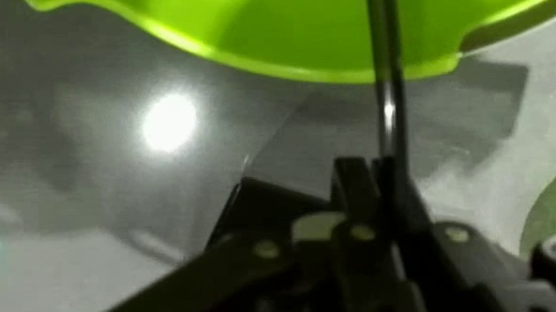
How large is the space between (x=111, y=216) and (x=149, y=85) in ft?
0.257

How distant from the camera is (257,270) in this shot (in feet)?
0.374

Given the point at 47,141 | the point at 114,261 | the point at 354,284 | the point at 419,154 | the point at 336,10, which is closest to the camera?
the point at 354,284

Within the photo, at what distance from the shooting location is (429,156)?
27.2 centimetres

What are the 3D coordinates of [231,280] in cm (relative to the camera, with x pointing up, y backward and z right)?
(-2.0, -11.2, -0.8)

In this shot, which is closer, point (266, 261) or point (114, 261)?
point (266, 261)

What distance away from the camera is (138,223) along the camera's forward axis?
328 millimetres

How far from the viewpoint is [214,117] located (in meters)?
0.286

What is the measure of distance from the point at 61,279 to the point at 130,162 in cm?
9.5

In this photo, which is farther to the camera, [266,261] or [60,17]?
[60,17]

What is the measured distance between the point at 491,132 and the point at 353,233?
5.86 inches

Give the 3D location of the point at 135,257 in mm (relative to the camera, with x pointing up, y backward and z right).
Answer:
(-50, -340, -71)

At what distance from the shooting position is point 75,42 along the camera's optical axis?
28.3 cm

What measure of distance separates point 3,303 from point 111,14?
0.200 m

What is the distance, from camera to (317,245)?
133mm

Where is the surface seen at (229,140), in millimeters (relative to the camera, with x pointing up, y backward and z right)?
(7, -291, -21)

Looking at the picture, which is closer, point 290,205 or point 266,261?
point 266,261

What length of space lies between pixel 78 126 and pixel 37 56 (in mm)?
35

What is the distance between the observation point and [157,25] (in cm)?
16.5

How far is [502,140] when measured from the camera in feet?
0.858

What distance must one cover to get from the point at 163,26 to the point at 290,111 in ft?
0.386

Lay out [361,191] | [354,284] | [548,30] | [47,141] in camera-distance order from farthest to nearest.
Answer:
1. [47,141]
2. [548,30]
3. [361,191]
4. [354,284]

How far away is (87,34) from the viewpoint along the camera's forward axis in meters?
0.279
